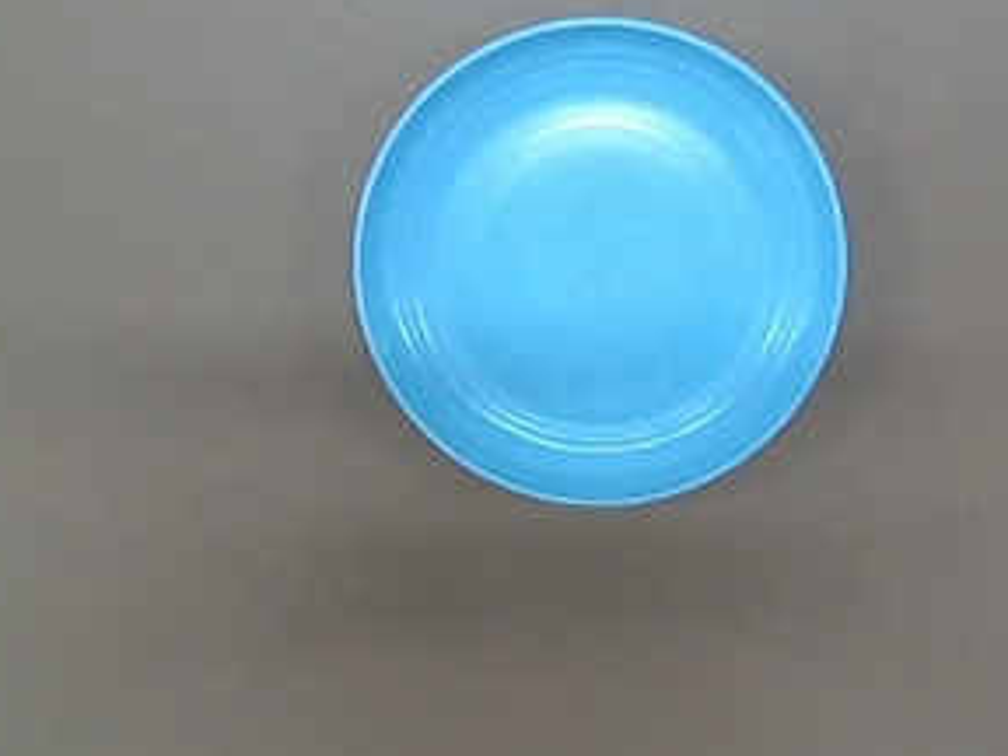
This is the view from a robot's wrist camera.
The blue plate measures 19.7 centimetres across.
